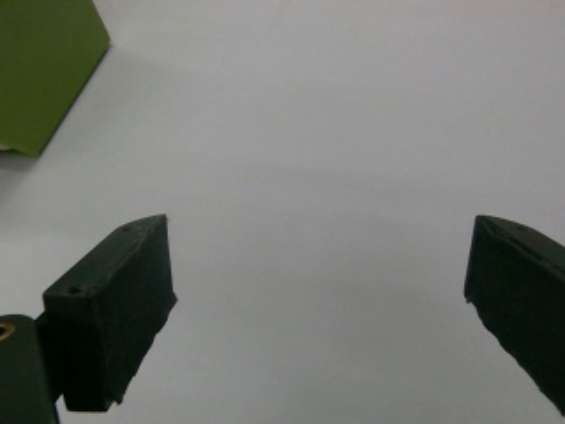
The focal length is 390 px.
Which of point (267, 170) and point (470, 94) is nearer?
point (267, 170)

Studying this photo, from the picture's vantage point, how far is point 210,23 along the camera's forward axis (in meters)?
0.308

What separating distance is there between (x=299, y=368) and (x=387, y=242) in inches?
2.95

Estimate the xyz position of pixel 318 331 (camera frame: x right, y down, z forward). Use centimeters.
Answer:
(1.6, 5.4, 17.3)

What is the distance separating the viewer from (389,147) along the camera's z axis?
0.227 metres

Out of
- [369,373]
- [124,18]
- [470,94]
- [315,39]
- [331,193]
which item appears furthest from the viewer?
[124,18]

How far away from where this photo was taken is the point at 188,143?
0.239 metres

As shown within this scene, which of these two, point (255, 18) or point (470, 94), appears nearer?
point (470, 94)

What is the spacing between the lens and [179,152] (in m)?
0.236

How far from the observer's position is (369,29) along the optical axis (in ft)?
0.955

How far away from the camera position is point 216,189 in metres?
0.219

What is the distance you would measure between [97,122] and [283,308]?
0.584ft

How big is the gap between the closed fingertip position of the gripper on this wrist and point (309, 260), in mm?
81

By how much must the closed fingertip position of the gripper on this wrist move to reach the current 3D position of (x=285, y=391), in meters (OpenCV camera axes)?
(-0.009, 0.069, 0.048)

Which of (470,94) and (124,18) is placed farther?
(124,18)

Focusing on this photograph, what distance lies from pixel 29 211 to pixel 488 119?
0.912 ft

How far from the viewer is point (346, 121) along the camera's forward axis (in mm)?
241

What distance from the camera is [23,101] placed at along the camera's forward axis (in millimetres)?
223

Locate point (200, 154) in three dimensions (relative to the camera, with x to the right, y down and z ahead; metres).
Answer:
(-0.050, -0.035, 0.234)

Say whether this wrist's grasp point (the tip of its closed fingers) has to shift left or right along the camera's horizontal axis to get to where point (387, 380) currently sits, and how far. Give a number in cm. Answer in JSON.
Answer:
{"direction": "right", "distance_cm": 3.4}

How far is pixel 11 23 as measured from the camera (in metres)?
0.210

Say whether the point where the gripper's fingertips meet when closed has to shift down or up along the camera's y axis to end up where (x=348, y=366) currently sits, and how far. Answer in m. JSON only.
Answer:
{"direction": "down", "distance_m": 0.060}

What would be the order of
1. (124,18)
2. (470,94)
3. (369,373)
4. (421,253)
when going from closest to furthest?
(369,373) < (421,253) < (470,94) < (124,18)

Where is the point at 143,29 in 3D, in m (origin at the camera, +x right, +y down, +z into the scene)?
(-0.112, -0.148, 0.311)

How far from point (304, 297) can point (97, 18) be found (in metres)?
0.254

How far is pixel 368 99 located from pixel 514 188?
0.102m

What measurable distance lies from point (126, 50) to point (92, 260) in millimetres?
273
